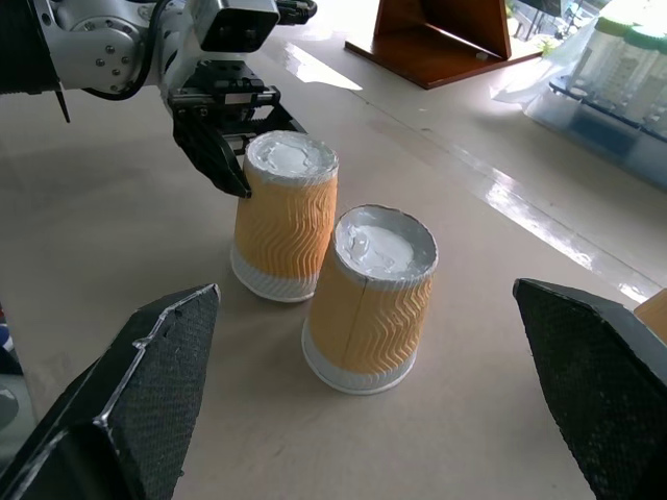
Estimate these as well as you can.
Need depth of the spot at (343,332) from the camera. approximately 21.5 cm
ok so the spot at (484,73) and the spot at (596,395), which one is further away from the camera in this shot the spot at (484,73)
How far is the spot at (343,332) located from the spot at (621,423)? approximately 15.6 cm
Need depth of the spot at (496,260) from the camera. approximately 31.8 cm
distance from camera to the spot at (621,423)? approximately 6.5 cm
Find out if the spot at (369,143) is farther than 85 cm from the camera no
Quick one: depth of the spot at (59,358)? approximately 23.1 cm
